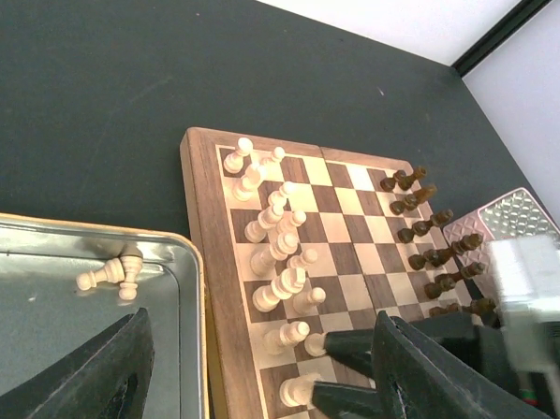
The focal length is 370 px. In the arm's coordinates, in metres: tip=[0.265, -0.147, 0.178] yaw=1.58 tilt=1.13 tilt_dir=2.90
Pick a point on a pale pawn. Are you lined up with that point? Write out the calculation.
Pale pawn: at (234, 161)
Where the gripper would land if it went straight down: (135, 406)
Error right in the picture ≈ 0.038 m
Error up in the picture ≈ 0.183 m
Picture right, in the arm's axes = (cos(yaw), sin(yaw)) = (cos(1.58), sin(1.58)) = (-0.009, 1.000)
Picture up, in the arm's axes = (-sin(yaw), cos(yaw)) = (-1.000, -0.009)
Move = error right × picture right + error up × picture up = 0.038 × (-0.009, 1.000) + 0.183 × (-1.000, -0.009) = (-0.183, 0.036) m
New position = tip + move = (0.265, -0.147) + (-0.183, 0.036) = (0.082, -0.111) m
Distance to move = √((-0.183)² + 0.036²) = 0.187 m
Lined up (within 0.02 m)? 0.187 ≥ 0.02, so no
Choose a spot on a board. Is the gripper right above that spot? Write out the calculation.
Board: at (365, 276)
Where the gripper would land if it went straight down: (135, 406)
Error right in the picture ≈ 0.173 m
Error up in the picture ≈ 0.111 m
Picture right, in the arm's axes = (cos(yaw), sin(yaw)) = (cos(1.58), sin(1.58)) = (-0.009, 1.000)
Picture up, in the arm's axes = (-sin(yaw), cos(yaw)) = (-1.000, -0.009)
Move = error right × picture right + error up × picture up = 0.173 × (-0.009, 1.000) + 0.111 × (-1.000, -0.009) = (-0.113, 0.172) m
New position = tip + move = (0.265, -0.147) + (-0.113, 0.172) = (0.152, 0.025) m
Distance to move = √((-0.113)² + 0.172²) = 0.206 m
Lined up (within 0.02 m)? 0.206 ≥ 0.02, so no
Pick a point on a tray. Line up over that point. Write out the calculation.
Tray: at (26, 313)
Where the gripper would land if it went straight down: (135, 406)
Error right in the picture ≈ -0.074 m
Error up in the picture ≈ 0.045 m
Picture right, in the arm's axes = (cos(yaw), sin(yaw)) = (cos(1.58), sin(1.58)) = (-0.009, 1.000)
Picture up, in the arm's axes = (-sin(yaw), cos(yaw)) = (-1.000, -0.009)
Move = error right × picture right + error up × picture up = -0.074 × (-0.009, 1.000) + 0.045 × (-1.000, -0.009) = (-0.044, -0.074) m
New position = tip + move = (0.265, -0.147) + (-0.044, -0.074) = (0.221, -0.221) m
Distance to move = √((-0.044)² + (-0.074)²) = 0.086 m
Lined up before moving (within 0.02 m)? 0.086 ≥ 0.02, so no
